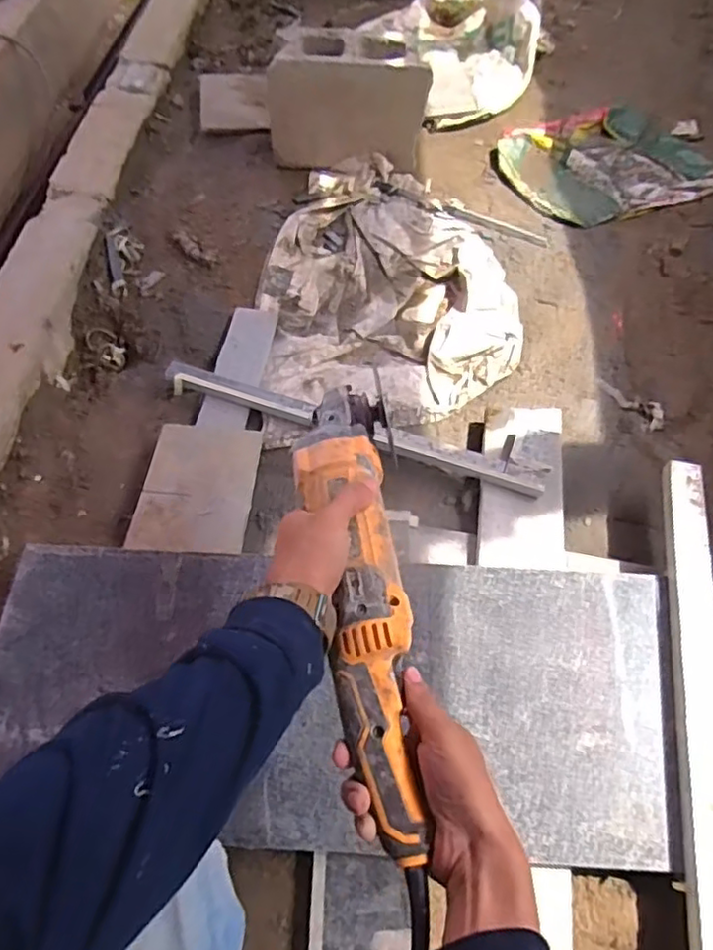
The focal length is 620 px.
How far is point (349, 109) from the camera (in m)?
1.08
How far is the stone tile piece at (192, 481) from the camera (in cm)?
80.7
